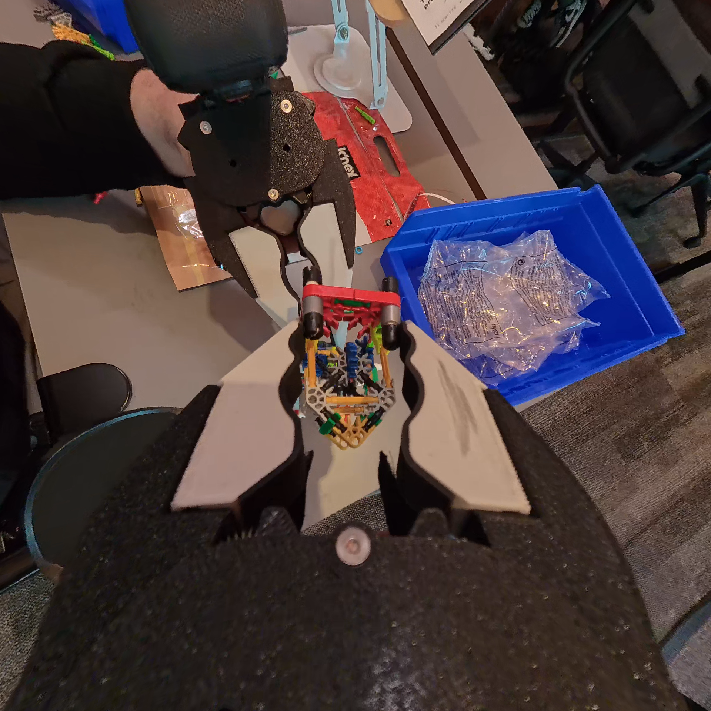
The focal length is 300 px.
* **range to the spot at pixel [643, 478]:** 126.3 centimetres
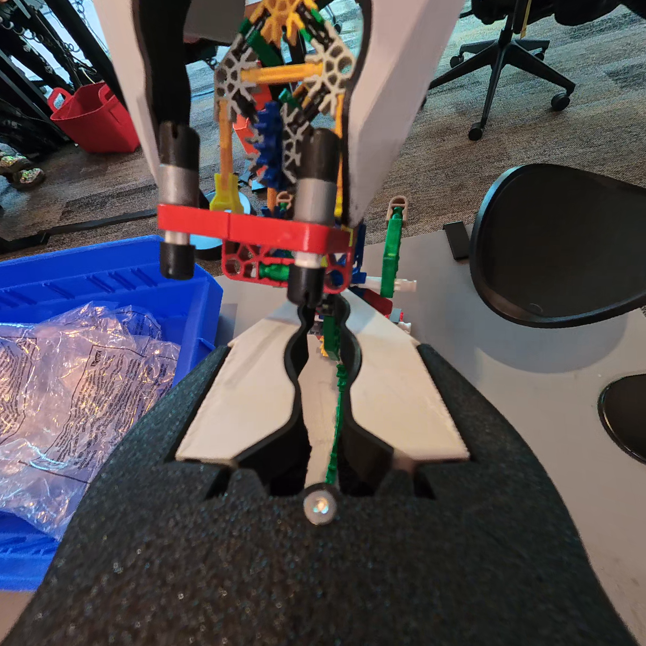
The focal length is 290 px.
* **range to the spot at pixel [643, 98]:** 123.4 centimetres
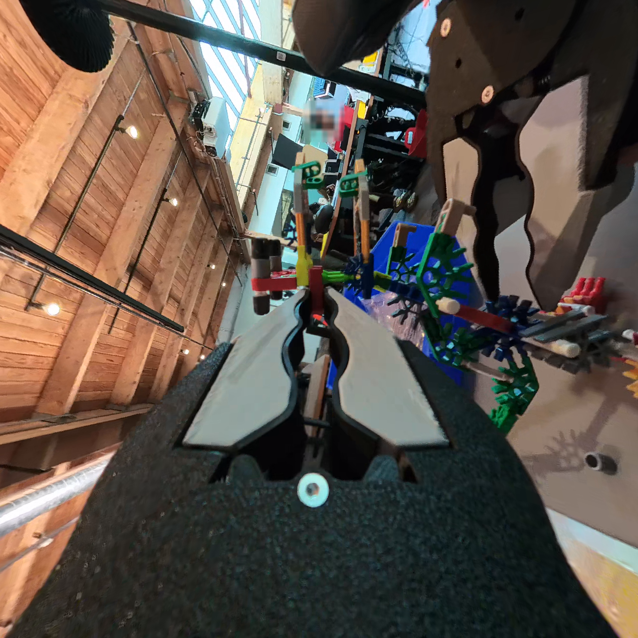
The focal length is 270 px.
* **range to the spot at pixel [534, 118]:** 11.5 centimetres
